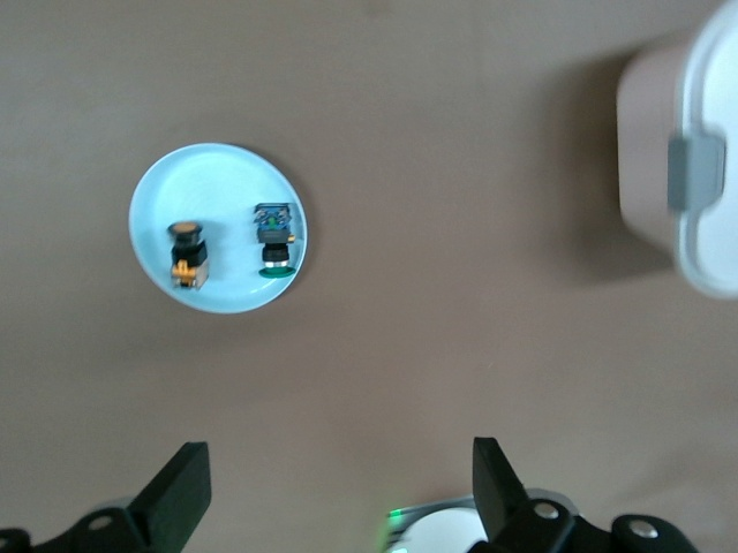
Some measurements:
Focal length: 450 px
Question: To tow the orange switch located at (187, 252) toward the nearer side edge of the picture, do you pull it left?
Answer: yes

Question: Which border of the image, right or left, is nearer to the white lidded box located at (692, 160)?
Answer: right

